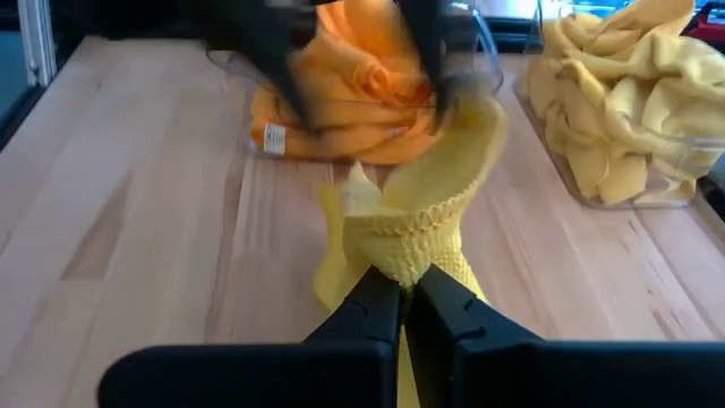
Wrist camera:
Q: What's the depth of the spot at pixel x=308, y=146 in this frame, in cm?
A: 37 cm.
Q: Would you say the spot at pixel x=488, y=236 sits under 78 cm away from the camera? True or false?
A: True.
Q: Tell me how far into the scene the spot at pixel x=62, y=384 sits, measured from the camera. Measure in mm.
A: 240 mm.
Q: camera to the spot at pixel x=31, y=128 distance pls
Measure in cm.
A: 38 cm.
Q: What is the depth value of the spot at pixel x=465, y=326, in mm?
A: 63 mm.
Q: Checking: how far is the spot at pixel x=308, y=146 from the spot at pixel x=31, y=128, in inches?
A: 11 in.
